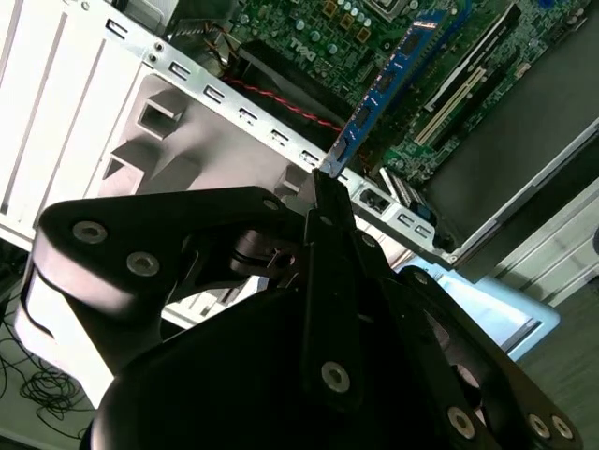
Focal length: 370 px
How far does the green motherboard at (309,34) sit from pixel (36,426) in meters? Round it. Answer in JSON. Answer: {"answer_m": 2.25}
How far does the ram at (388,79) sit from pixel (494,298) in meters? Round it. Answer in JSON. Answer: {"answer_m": 0.38}
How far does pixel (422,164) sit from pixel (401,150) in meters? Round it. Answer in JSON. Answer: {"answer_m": 0.03}
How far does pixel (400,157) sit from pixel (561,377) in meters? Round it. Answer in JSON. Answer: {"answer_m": 1.98}
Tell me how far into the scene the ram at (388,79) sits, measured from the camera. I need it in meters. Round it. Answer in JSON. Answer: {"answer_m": 0.16}
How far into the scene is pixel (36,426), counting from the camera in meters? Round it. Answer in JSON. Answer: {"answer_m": 1.78}
